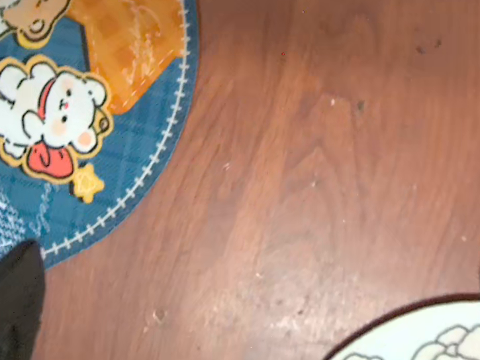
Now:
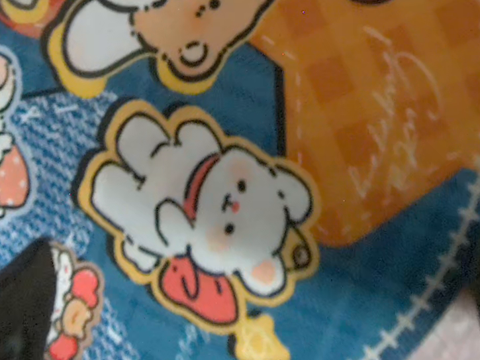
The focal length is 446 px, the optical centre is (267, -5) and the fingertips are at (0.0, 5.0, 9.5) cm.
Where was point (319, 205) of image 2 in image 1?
[110, 93]
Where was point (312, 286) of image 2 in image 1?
[111, 139]
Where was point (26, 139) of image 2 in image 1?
out of view
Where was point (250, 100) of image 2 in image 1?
[69, 45]
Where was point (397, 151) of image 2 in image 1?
[144, 56]
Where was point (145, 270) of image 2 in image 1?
[18, 157]
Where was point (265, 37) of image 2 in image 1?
[73, 11]
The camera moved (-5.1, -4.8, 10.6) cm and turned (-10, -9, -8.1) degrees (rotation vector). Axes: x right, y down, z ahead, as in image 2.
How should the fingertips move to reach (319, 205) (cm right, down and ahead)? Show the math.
Same point in image 1: (110, 93)
Lens distortion: small
Without the rotation = (110, 93) rotated by (10, 9, 8.1) degrees = (181, -5)
Shift in y = -5 - 205 = -210 px
Pixels from centre = -5 - (-5) = 0 px
Depth = (focal length * move down - pixels from centre * move ahead) / shift = (446 * (-4.8) - 0 * 10.6) / (-210) = (-2140.8 - 0) / (-210) = -2140.8 / (-210) = 10.2 cm
Right of the camera ≈ 1.2 cm
Down from the camera ≈ 4.5 cm
Offset = (right, down, depth) - fingertips = (1.2, 4.5, 10.2) - (0.0, 5.0, 9.5) = (1.2, -0.5, 0.7) cm
Between the fingers? maybe
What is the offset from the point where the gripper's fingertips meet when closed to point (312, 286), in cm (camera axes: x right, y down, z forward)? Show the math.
Same point in image 1: (111, 139)
Lens distortion: small
Without the rotation = (111, 139) rotated by (10, 9, 8.1) degrees = (178, 36)
Shift in y = 36 - 286 = -250 px
Pixels from centre = 36 - (-5) = 41 px
Depth = (focal length * move down - pixels from centre * move ahead) / shift = (446 * (-4.8) - 41 * 10.6) / (-250) = (-2140.8 - 434.6) / (-250) = -2575.4 / (-250) = 10.3 cm
Right of the camera ≈ 1.0 cm
Down from the camera ≈ 6.3 cm
Offset = (right, down, depth) - fingertips = (1.0, 6.3, 10.3) - (0.0, 5.0, 9.5) = (1.0, 1.3, 0.8) cm
Between the fingers? maybe
